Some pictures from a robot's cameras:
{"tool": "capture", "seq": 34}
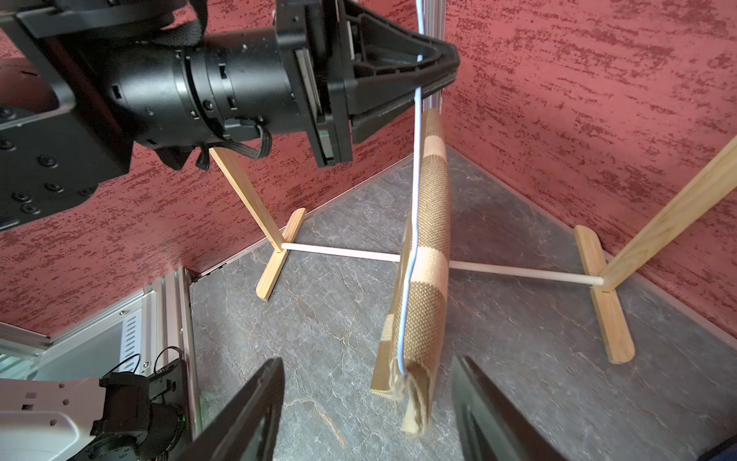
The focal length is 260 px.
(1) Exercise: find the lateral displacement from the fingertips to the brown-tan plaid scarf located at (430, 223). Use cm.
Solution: right: 5.1cm
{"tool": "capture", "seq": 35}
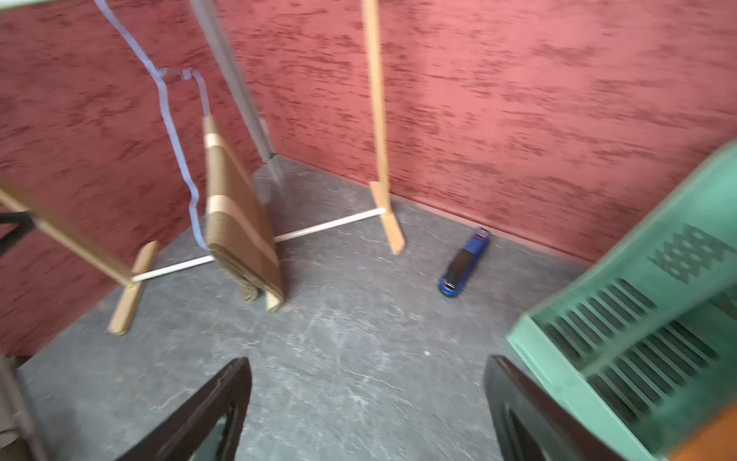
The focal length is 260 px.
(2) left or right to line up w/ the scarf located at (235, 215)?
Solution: left
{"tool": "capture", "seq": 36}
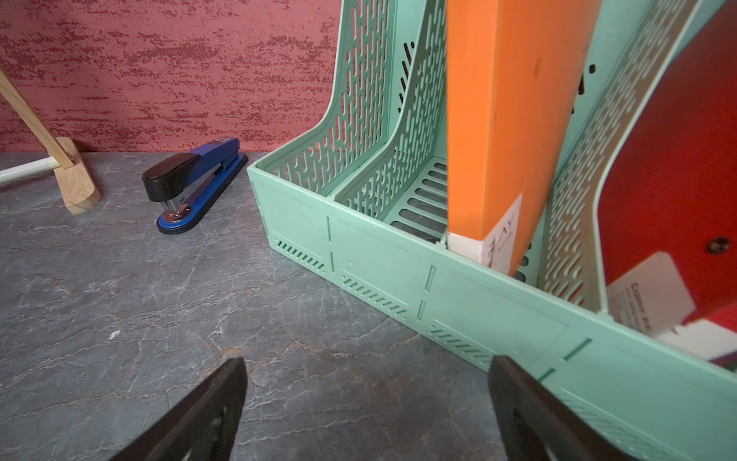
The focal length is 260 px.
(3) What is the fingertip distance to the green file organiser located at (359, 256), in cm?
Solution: approximately 10.2cm
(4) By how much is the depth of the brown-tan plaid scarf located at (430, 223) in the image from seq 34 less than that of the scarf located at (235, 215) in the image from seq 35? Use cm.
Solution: 20.9cm
